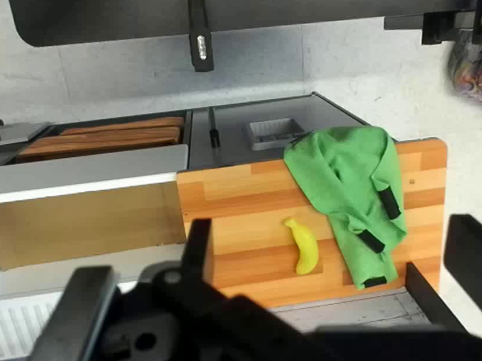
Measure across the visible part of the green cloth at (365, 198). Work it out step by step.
Real span ≈ 19.8 cm
Edge pixels: (326, 130), (394, 247)
Span in pixels = √((394 − 326)² + (247 − 130)²) = 135 px
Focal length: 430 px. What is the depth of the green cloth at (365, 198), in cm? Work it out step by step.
Depth = focal length × real span ÷ span in pixels = 430 × 19.8 ÷ 135 = 63.1 cm
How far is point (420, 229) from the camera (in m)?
0.653
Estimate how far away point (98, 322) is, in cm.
9.5
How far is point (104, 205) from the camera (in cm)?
70.0
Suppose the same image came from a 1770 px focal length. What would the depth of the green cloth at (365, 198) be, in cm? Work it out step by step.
Depth = focal length × real span ÷ span in pixels = 1770 × 19.8 ÷ 135 = 259.6 cm
